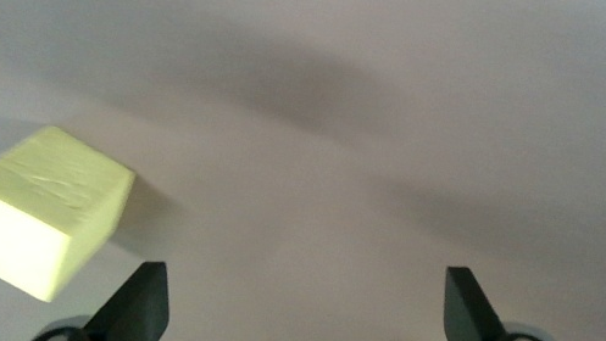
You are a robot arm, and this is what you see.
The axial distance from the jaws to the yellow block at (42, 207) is 7.9 centimetres.
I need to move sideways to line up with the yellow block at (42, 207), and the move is 14.3 centimetres left.
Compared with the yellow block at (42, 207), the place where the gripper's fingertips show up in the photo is lower.
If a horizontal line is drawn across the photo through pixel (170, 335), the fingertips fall above it.
